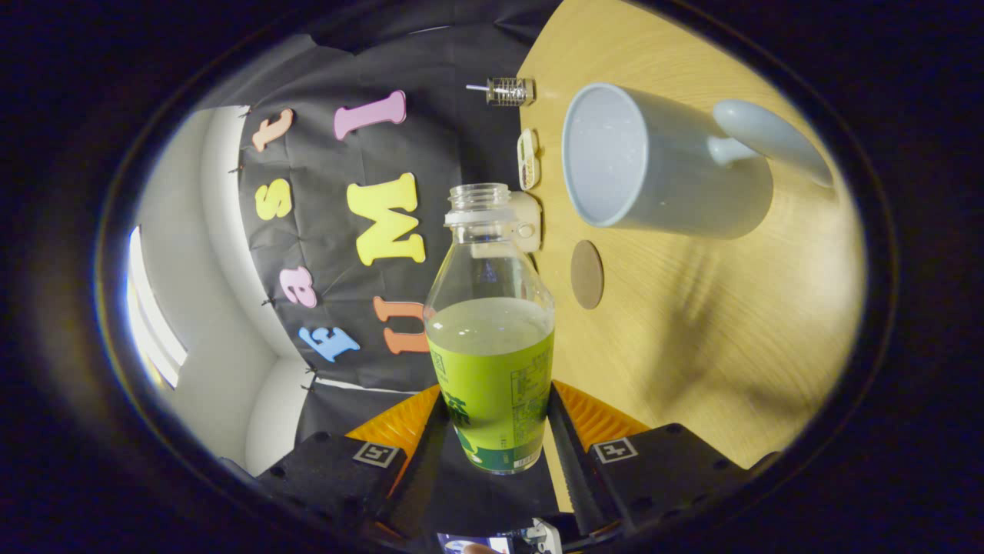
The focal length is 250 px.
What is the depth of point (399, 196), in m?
0.713
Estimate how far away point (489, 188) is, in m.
0.098
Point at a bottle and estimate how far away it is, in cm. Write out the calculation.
Location: (490, 301)
Opposite edges: (425, 328), (553, 328)
Apparent size = 553 − 425 = 128 px
Actual size ≈ 5.3 cm
Depth = focal length × actual size / apparent size = 250 × 5.3 / 128 = 10.4 cm
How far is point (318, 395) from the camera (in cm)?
95.6
